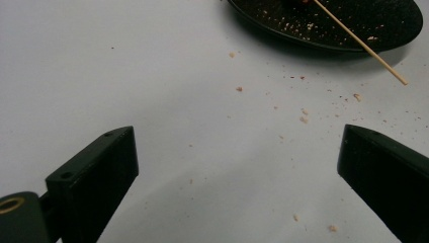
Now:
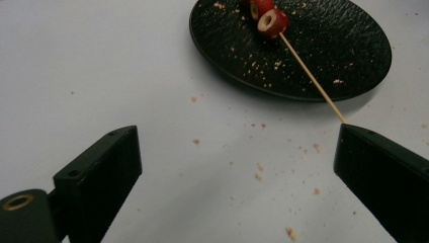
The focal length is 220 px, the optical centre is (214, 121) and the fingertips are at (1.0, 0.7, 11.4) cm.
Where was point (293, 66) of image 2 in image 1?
[325, 28]
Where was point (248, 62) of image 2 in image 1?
[282, 22]
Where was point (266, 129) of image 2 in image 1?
[305, 80]
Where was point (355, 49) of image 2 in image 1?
[383, 13]
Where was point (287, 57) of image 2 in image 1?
[318, 20]
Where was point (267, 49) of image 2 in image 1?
[298, 14]
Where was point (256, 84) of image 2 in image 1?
[295, 36]
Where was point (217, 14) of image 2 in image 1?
out of view
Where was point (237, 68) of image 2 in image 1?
[273, 25]
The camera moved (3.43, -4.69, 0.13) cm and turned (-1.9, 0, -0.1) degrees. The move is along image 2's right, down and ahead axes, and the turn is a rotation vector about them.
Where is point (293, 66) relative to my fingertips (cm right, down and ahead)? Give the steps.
Same point in image 1: (325, 28)
Lens distortion: small
With the camera's turn undone = (325, 28) rotated by (1.9, 0, 0.1) degrees = (327, 19)
Shift in y = 19 − 66 = -47 px
Pixels from centre = 19 − 121 = -102 px
Depth = (focal length × move down − pixels from centre × move ahead) / shift = (220 × (-4.69) − (-102) × 0.13) / (-47) = (-1031.8 − (-13.26)) / (-47) = -1018.54 / (-47) = 21.7 cm
Right of the camera = (x − centre x) × depth / focal length = (293 − 214) × 21.7 / 220 = 7.8 cm
Down from the camera = (y − centre y) × depth / focal length = (66 − 121) × 21.7 / 220 = -5.4 cm
From the fingertips = (right, down, depth) − fingertips = (7.8, -5.4, 21.7) − (1.0, 0.7, 11.4) = (6.8, -6.1, 10.3) cm
If I closed now, would that point be between the fingertips? no
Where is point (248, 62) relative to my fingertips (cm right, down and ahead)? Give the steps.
Same point in image 1: (282, 22)
Lens distortion: small
With the camera's turn undone = (282, 22) rotated by (1.9, 0, 0.1) degrees = (283, 13)
Shift in y = 13 − 62 = -49 px
Pixels from centre = 13 − 121 = -108 px
Depth = (focal length × move down − pixels from centre × move ahead) / shift = (220 × (-4.69) − (-108) × 0.13) / (-49) = (-1031.8 − (-14.04)) / (-49) = -1017.76 / (-49) = 20.8 cm
Right of the camera = (x − centre x) × depth / focal length = (248 − 214) × 20.8 / 220 = 3.2 cm
Down from the camera = (y − centre y) × depth / focal length = (62 − 121) × 20.8 / 220 = -5.6 cm
From the fingertips = (right, down, depth) − fingertips = (3.2, -5.6, 20.8) − (1.0, 0.7, 11.4) = (2.2, -6.3, 9.4) cm
If I closed now, would that point be between the fingertips? no
